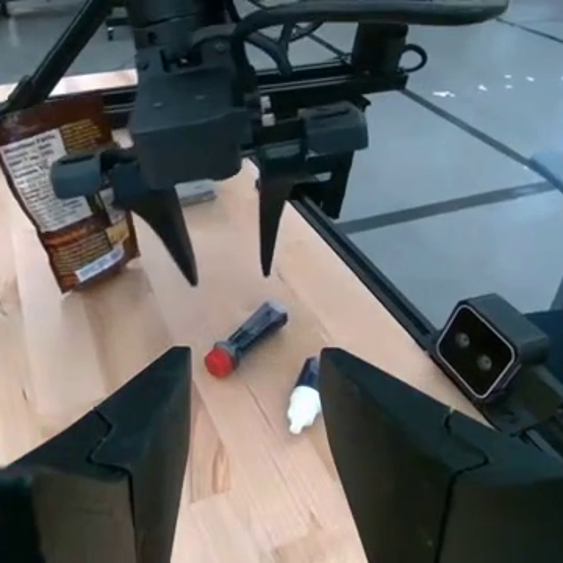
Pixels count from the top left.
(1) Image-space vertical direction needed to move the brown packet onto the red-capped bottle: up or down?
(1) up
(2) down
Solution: (2)
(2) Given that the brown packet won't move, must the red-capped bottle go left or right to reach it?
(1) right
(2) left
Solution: (2)
